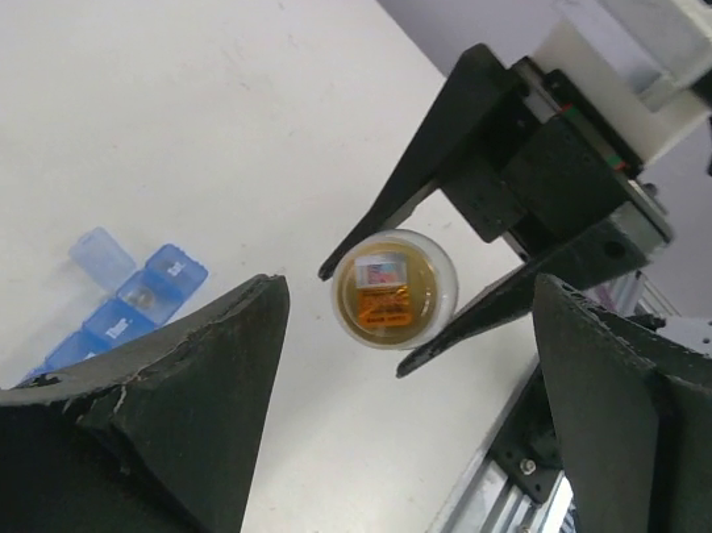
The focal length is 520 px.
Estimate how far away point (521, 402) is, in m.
0.51
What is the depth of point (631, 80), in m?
0.14
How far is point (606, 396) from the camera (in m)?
0.09
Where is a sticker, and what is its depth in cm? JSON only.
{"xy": [384, 308], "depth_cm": 18.0}
